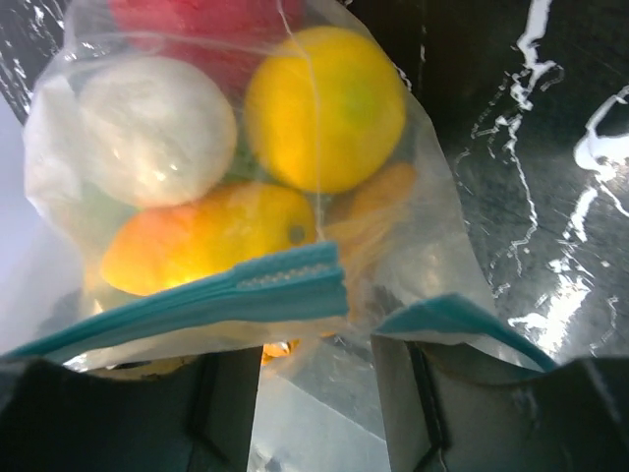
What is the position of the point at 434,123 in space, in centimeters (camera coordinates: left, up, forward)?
(-5.4, 5.5, 17.9)

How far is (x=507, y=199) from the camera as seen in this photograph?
0.179 m

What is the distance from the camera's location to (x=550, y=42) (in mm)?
136

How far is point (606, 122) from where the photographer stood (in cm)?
13.9

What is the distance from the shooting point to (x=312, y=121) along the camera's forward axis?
0.127 meters

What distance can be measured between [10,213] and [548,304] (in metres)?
0.753

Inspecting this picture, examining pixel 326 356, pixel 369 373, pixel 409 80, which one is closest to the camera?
pixel 409 80

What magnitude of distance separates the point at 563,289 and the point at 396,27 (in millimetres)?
147

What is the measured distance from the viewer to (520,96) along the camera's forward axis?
0.151m

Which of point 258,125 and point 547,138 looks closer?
point 258,125

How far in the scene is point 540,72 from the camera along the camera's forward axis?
14.3 cm

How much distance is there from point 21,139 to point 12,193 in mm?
98

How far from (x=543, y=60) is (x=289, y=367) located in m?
0.388

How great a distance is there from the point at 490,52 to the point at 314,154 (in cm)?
8.5

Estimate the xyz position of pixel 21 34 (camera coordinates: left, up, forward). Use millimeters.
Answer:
(298, 206, 382)

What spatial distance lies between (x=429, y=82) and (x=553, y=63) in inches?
1.89

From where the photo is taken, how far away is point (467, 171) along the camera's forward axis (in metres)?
0.183

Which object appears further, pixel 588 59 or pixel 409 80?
pixel 409 80

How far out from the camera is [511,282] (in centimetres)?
20.3

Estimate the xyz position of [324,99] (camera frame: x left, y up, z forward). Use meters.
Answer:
(-0.002, 0.046, 0.126)

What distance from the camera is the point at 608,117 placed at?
0.138 metres

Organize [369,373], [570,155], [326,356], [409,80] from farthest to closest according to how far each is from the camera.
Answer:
[326,356]
[369,373]
[409,80]
[570,155]

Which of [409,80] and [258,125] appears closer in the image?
[258,125]
